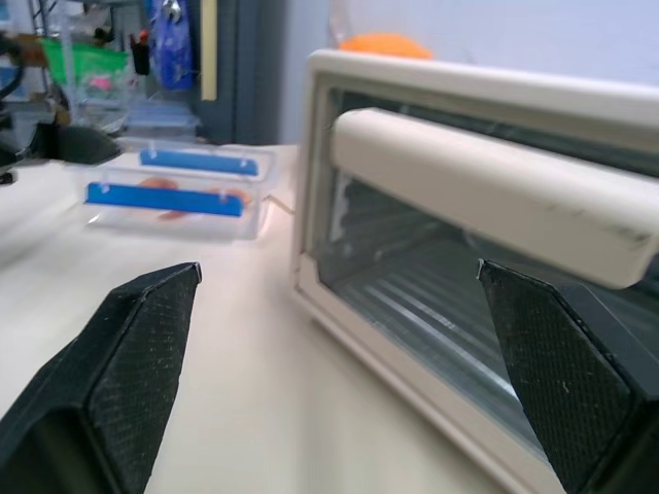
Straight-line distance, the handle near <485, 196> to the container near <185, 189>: 13 in.
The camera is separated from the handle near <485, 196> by 5 in.
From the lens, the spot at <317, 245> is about 11 in away.
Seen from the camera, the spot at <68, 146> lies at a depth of 11 in.
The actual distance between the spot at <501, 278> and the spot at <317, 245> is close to 8 in.
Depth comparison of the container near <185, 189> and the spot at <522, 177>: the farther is the container near <185, 189>.
